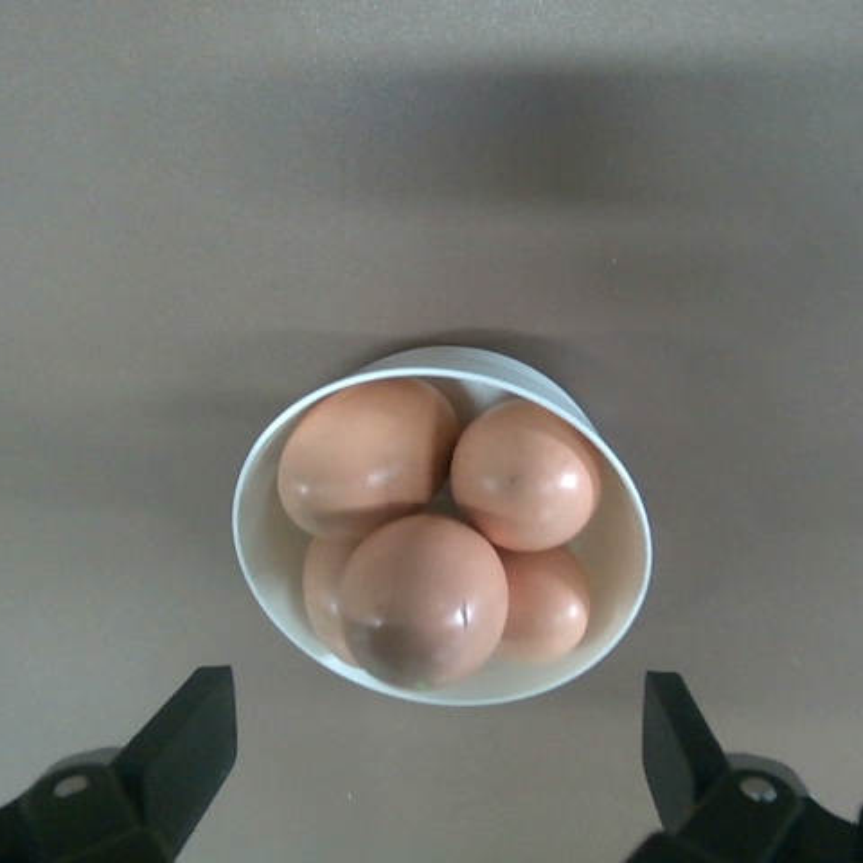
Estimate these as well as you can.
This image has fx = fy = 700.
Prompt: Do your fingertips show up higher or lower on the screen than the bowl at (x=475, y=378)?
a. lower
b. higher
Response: a. lower

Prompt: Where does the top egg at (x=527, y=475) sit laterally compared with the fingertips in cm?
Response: 2.0 centimetres to the right

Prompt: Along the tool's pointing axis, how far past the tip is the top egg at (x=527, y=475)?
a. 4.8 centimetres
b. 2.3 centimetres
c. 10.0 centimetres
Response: b. 2.3 centimetres

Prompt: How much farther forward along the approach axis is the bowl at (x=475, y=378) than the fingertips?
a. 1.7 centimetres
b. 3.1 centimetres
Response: b. 3.1 centimetres

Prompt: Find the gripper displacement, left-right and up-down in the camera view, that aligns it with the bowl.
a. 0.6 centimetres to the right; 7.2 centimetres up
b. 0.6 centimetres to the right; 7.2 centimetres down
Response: a. 0.6 centimetres to the right; 7.2 centimetres up

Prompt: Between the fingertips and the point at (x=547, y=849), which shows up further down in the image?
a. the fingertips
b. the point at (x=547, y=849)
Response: b. the point at (x=547, y=849)

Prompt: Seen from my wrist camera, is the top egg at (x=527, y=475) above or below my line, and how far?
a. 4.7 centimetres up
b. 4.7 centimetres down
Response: a. 4.7 centimetres up

